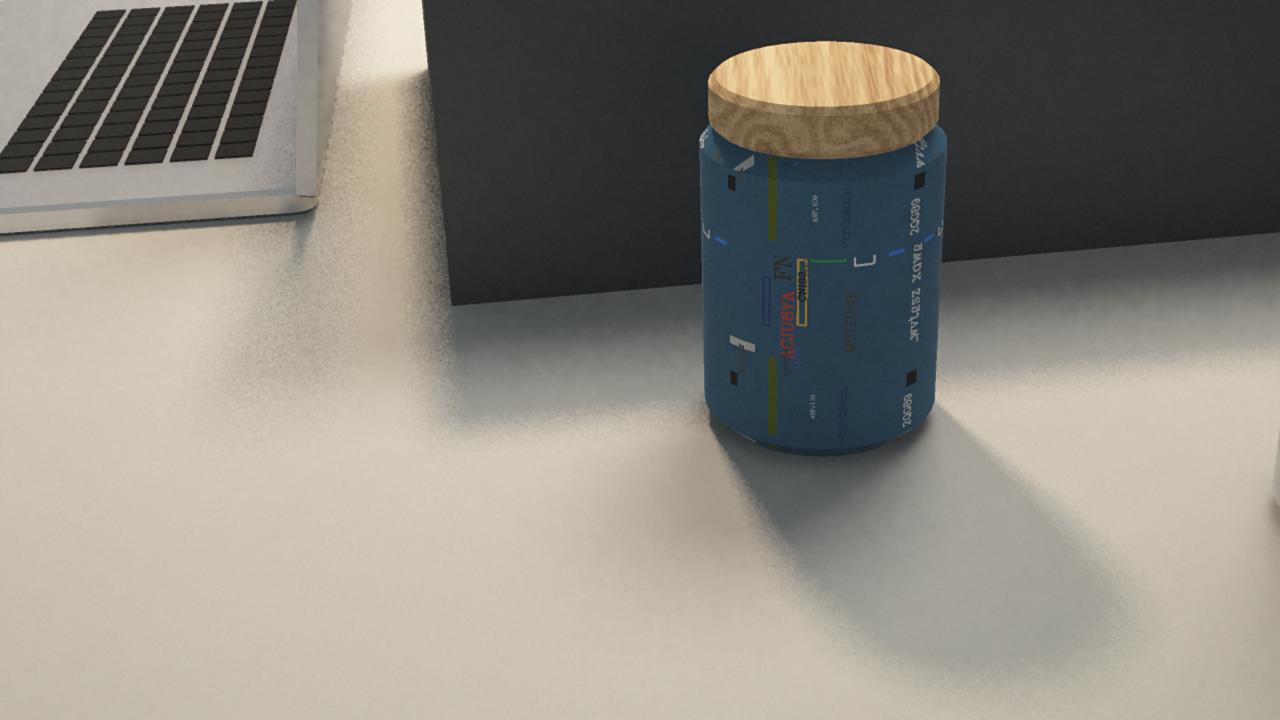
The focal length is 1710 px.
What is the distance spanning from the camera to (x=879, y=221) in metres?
0.475

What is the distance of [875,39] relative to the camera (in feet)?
1.958

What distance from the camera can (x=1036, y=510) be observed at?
0.482 m

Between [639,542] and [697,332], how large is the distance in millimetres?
134

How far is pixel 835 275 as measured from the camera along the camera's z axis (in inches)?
18.90

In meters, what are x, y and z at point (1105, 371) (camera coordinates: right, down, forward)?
(0.151, 0.004, 0.556)

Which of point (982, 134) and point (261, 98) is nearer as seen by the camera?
point (982, 134)

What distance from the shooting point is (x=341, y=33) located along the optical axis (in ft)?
2.890

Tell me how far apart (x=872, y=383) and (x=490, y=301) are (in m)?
0.175

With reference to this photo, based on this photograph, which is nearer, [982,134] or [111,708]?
[111,708]

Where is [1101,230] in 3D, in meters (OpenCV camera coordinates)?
(0.173, -0.049, 0.642)

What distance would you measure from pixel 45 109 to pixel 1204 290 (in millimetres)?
525

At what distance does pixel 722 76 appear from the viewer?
0.490m

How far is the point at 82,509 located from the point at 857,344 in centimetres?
23.1

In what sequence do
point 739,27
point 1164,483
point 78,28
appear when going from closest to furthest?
point 1164,483 < point 739,27 < point 78,28

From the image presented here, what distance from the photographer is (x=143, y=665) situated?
431 millimetres

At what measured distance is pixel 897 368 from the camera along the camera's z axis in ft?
1.640

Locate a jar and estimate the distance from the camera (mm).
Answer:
(822, 245), 476 mm
